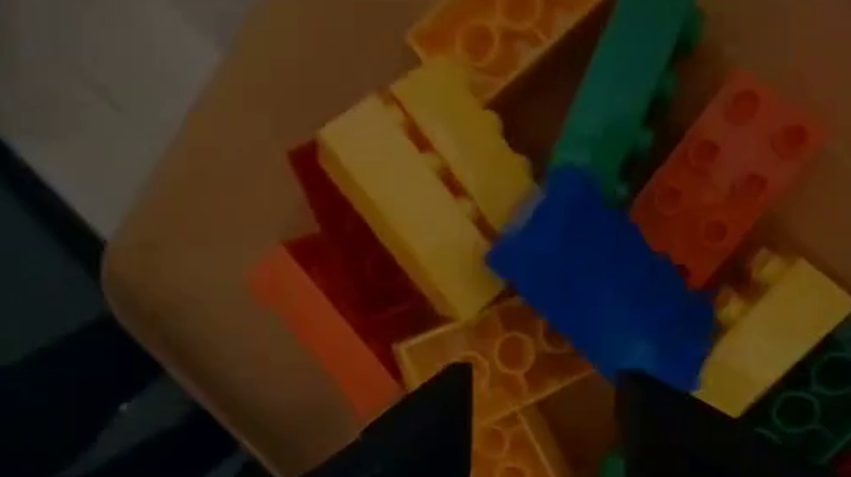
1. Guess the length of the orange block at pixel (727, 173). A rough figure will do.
2 in, roughly.
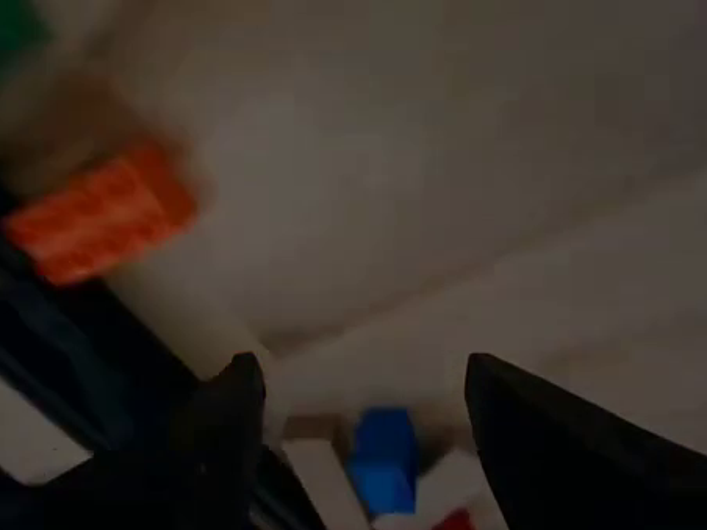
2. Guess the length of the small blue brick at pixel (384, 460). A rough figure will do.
2 in, roughly.
